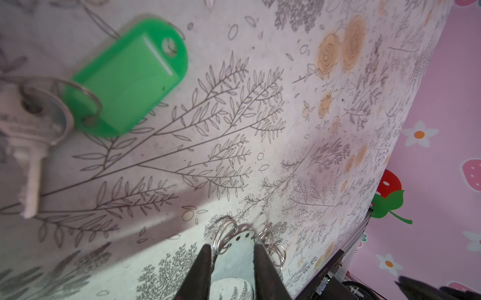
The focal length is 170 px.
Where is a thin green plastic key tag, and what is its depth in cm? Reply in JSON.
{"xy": [139, 69], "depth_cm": 6.2}
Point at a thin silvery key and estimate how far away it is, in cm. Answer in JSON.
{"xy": [34, 130], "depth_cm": 5.3}
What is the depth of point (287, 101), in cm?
12.3
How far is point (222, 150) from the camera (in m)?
0.10
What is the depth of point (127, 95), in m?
0.06
